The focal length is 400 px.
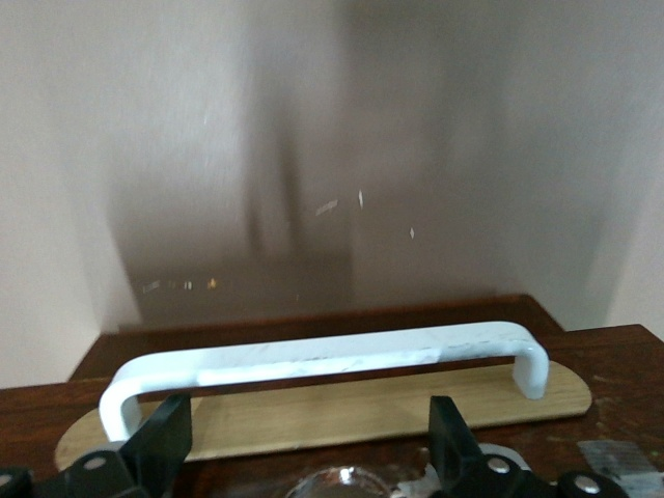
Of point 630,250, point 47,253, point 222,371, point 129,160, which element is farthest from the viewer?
point 630,250

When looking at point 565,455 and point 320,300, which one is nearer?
point 565,455

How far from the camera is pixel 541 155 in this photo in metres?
0.279

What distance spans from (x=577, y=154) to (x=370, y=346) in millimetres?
230

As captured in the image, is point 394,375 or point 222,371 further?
point 394,375

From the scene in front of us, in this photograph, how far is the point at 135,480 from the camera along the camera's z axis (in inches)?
4.43

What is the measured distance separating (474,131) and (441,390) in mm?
175

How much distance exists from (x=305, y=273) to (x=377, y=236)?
2.38 inches

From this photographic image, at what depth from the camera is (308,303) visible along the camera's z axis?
315 millimetres

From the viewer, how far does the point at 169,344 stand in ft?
0.952

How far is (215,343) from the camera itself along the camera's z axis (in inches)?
11.32

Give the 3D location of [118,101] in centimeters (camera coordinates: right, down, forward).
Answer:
(-13.0, -9.2, 24.0)

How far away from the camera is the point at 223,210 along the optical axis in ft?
0.904

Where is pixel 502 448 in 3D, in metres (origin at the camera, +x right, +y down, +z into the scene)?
(0.066, 0.077, 0.158)

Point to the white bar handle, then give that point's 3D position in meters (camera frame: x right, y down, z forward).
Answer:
(322,357), at (-0.005, 0.037, 0.145)

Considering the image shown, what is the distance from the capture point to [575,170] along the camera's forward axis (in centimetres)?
28.7

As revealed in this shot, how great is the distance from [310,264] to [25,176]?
19.3cm

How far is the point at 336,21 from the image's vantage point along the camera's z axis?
0.760ft
